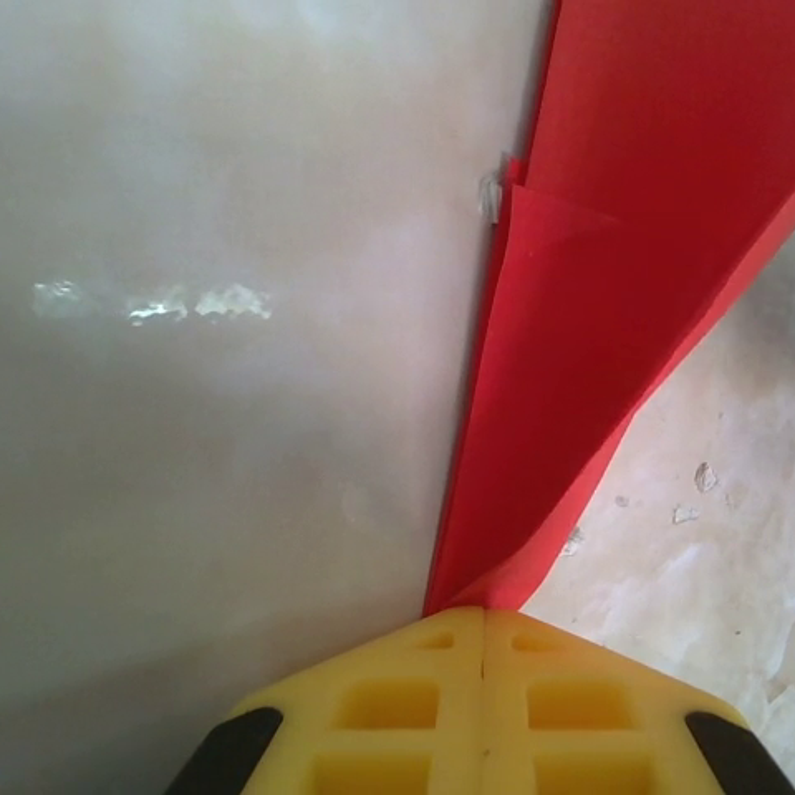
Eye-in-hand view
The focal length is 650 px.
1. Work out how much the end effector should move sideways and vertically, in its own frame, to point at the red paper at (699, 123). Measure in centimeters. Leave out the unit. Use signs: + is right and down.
+2.7, -6.8
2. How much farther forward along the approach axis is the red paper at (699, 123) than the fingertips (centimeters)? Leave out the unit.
2.1
